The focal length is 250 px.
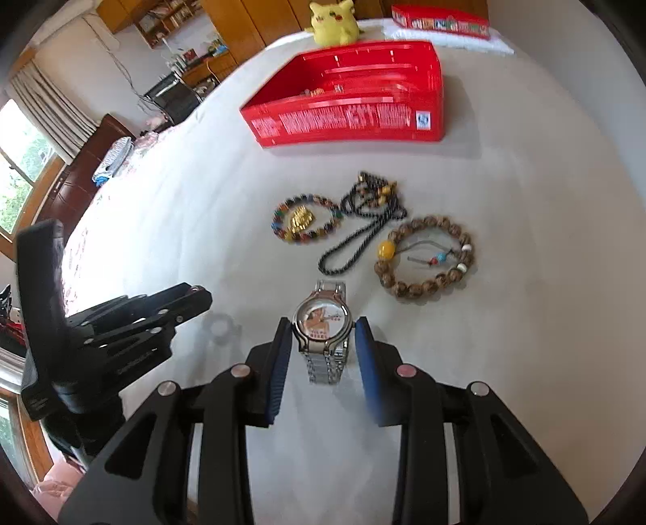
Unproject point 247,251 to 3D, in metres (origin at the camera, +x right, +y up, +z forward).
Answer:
(-0.078, 0.013, 0.242)

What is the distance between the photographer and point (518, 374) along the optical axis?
12.4cm

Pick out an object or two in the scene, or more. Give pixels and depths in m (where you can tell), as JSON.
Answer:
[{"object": "open red tin", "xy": [347, 117], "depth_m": 0.240}, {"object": "brown wooden bead bracelet", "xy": [424, 256]}, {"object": "gold charm", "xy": [305, 220], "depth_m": 0.234}, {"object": "silver wristwatch", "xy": [323, 323], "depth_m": 0.126}, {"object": "black bead necklace", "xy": [385, 217]}]

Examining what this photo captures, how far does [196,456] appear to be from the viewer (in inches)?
5.44

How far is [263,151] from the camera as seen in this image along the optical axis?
31.5cm

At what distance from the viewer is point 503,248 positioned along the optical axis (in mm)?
166

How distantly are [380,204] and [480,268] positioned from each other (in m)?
0.103

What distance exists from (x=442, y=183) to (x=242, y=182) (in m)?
0.238

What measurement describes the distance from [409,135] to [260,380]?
268 millimetres

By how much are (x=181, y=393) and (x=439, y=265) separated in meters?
0.184

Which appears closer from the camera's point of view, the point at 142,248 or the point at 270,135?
the point at 270,135

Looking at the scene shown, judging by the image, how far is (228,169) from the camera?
1.059ft

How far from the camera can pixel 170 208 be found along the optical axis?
33.5cm

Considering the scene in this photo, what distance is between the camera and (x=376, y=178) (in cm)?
22.0

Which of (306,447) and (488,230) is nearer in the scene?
(306,447)

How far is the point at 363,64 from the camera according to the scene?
1.097 feet

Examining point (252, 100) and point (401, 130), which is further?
point (252, 100)

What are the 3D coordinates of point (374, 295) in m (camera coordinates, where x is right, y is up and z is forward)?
(0.038, -0.023, 0.186)
